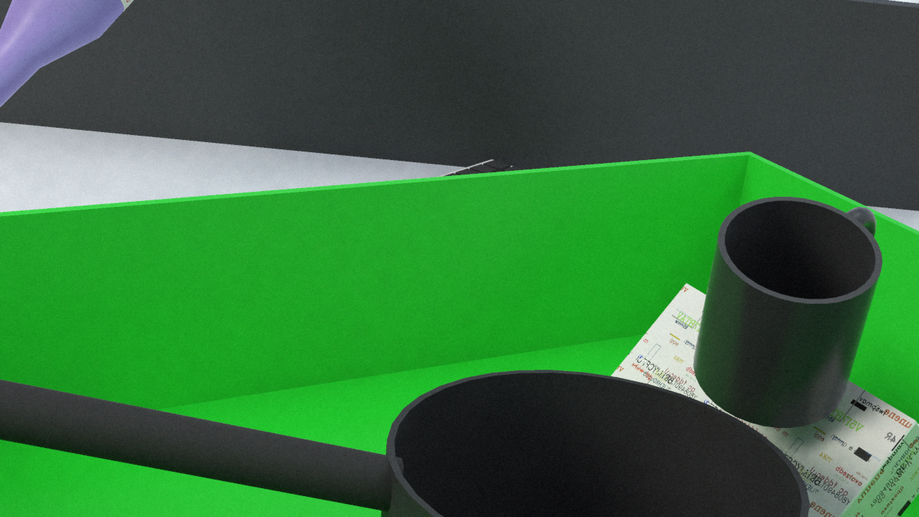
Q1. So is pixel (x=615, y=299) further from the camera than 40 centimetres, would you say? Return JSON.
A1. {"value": true}

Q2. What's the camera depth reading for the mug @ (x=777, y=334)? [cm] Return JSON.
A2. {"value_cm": 68}

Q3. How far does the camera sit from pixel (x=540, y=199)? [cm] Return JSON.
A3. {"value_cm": 91}

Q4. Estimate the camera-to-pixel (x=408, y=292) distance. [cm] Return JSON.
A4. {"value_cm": 88}

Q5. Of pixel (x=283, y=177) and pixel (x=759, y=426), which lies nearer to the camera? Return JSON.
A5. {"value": "pixel (x=759, y=426)"}

